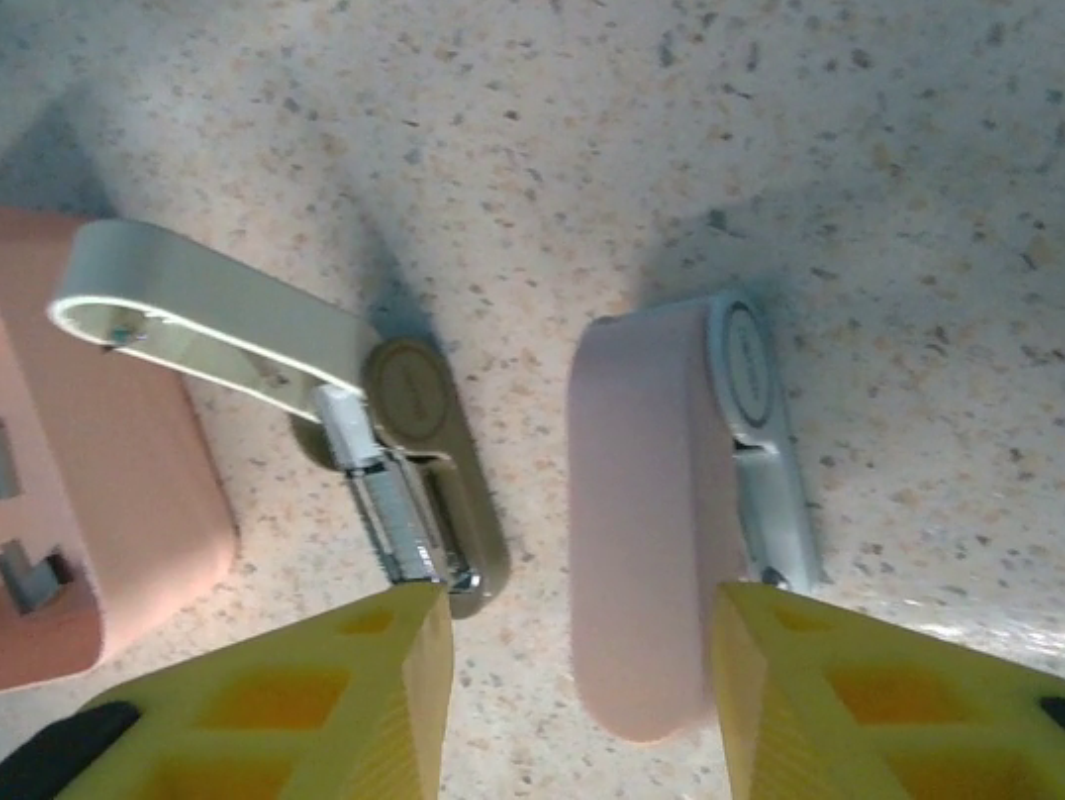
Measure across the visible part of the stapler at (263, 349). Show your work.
Real span ≈ 10.2 cm
Endpoints: (96, 221), (499, 531)
Apparent span = √((499 - 96)² + (531 - 221)²) = 508 px
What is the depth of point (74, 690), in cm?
30.0
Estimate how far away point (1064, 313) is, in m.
0.116
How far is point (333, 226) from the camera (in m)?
0.188
